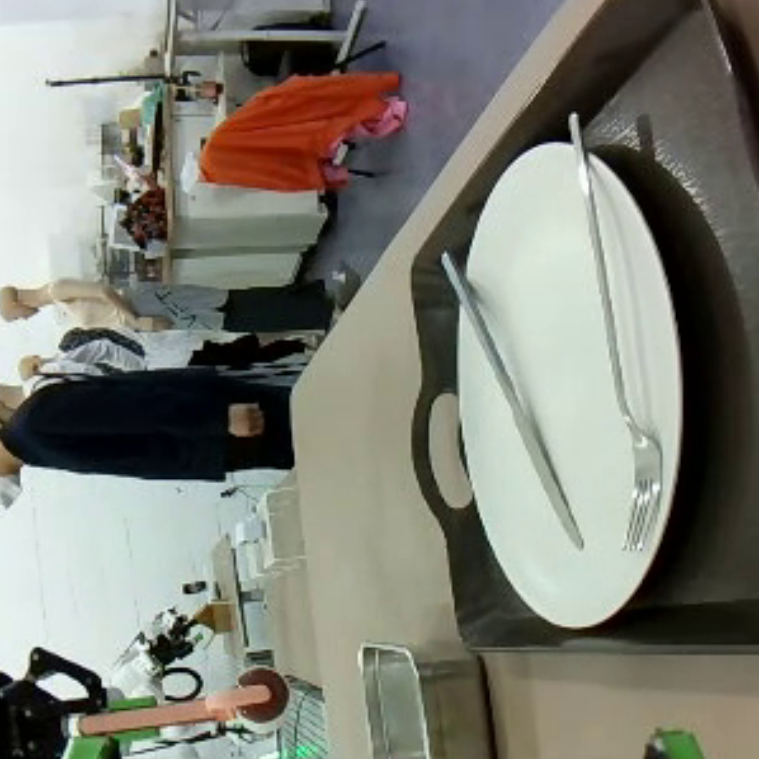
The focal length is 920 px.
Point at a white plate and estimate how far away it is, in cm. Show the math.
Location: (531, 267)
Opposite edges: (557, 145), (583, 624)
Span in the image = √((583 − 557)² + (624 − 145)²) = 480 px
Physical span ≈ 25.4 cm
Distance = focal length × physical span ÷ span in the image = 920 × 25.4 ÷ 480 = 48.7 cm
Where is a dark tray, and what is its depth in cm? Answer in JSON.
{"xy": [745, 574], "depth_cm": 37.5}
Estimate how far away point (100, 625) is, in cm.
442.3
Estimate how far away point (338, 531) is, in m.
1.123
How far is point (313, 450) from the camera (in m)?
1.212
